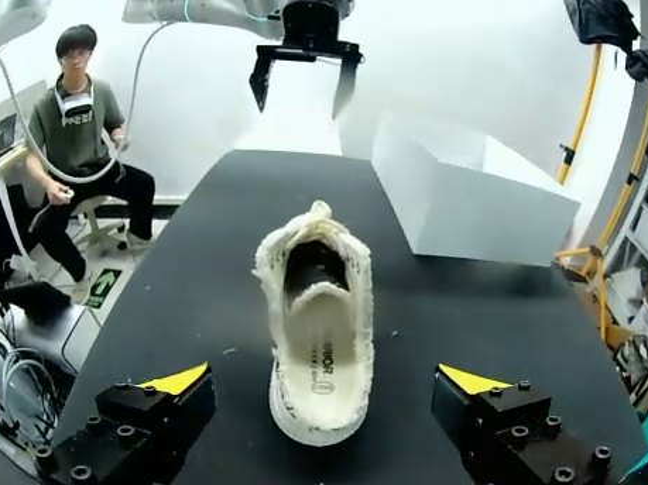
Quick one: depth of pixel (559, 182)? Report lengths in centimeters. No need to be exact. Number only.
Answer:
107
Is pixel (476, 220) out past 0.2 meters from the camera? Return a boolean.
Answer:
True
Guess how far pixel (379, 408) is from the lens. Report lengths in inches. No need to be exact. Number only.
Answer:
9
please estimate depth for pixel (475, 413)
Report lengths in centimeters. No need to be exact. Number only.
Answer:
7
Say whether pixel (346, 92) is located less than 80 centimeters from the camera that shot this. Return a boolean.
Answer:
True
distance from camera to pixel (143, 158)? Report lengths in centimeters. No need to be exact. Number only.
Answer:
158
